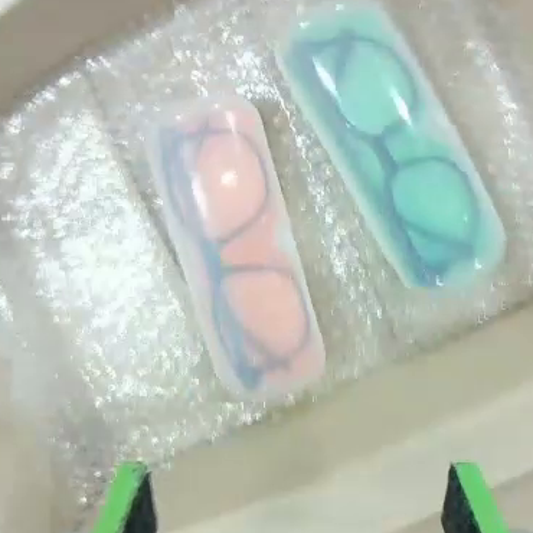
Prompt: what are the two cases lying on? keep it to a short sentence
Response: the two cases are lying on bubble wrap.

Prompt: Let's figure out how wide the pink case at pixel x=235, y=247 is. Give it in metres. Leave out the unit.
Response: 0.065

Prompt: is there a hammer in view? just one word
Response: no

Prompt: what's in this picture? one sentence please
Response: two see-through cases, one pink and one mint green, each with a pair of glasses inside, sit on shiny bubble wrap with green and black gripper tips at the bottom edge.

